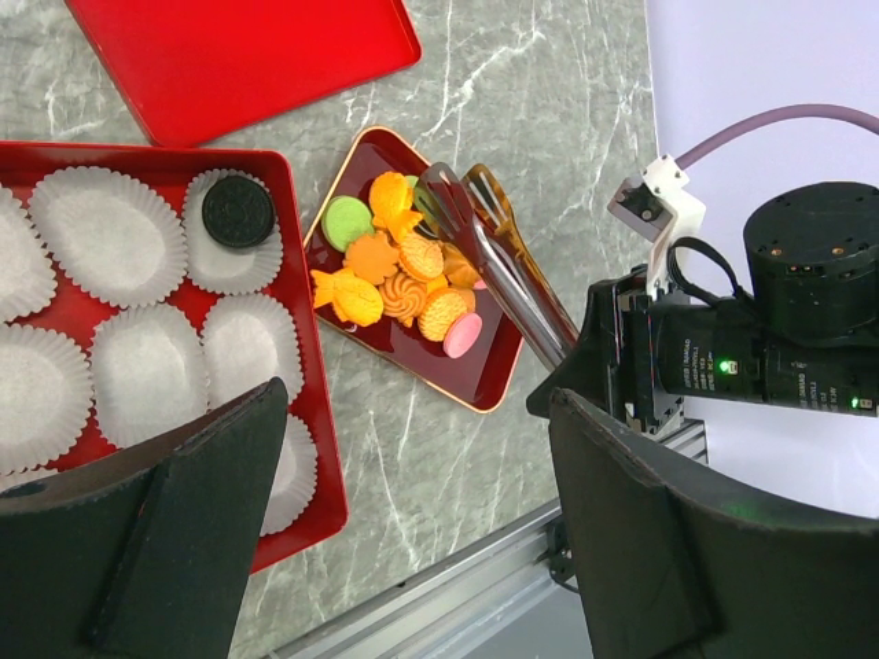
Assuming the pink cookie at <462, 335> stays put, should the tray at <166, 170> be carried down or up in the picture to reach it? down
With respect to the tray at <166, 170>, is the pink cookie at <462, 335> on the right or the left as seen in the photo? right
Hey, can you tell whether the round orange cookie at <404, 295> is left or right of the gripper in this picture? left
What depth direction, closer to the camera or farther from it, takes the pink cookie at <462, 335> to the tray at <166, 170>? closer
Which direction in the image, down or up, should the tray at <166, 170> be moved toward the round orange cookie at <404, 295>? down
